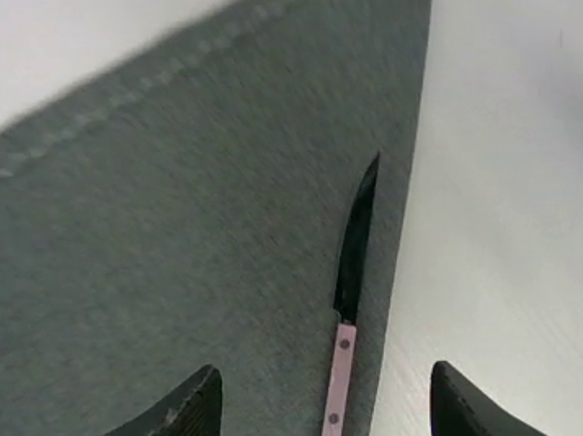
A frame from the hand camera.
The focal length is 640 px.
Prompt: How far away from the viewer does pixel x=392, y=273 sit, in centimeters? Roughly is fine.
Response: Maybe 41 centimeters.

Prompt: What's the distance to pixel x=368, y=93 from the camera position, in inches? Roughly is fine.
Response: Approximately 17 inches.

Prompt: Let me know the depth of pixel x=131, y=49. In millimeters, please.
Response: It's roughly 440 millimeters from the lens.

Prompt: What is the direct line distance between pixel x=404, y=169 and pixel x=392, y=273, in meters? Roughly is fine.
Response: About 0.07 meters, straight-line.

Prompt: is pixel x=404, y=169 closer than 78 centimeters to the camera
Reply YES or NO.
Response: YES.

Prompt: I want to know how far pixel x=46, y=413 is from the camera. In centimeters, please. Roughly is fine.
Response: I'd estimate 38 centimeters.

